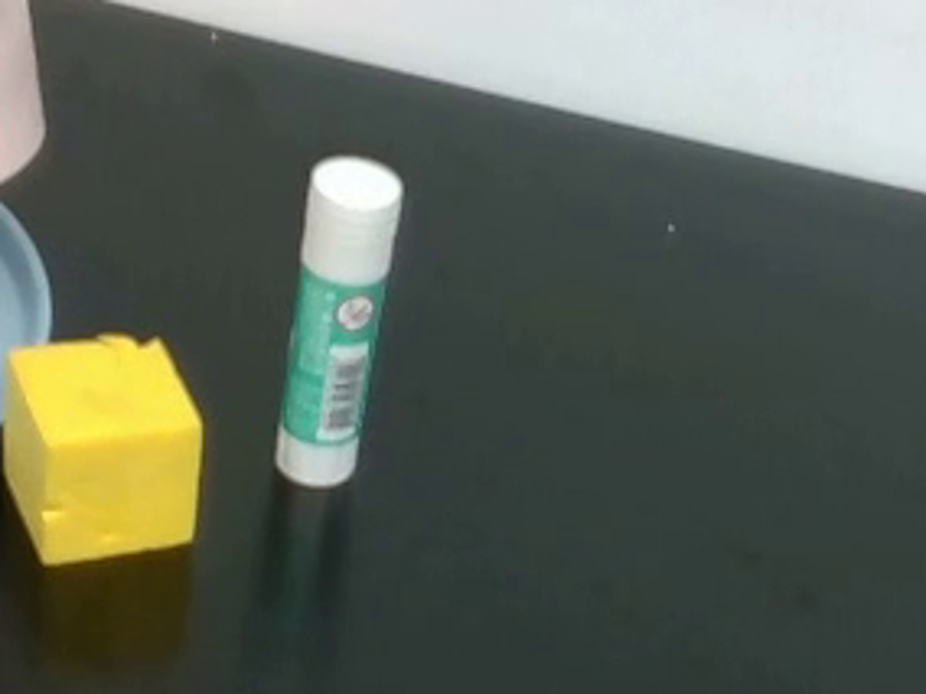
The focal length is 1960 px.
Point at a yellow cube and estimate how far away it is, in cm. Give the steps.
Position in the image: (99, 428)
Edges: (87, 342), (117, 552)
Apparent size = √((117 − 87)² + (552 − 342)²) = 212 px
Physical size ≈ 4.1 cm
Depth = focal length × physical size / apparent size = 1960 × 4.1 / 212 = 37.9 cm
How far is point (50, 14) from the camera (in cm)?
51.8
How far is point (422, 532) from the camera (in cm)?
40.5
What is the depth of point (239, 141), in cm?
49.5
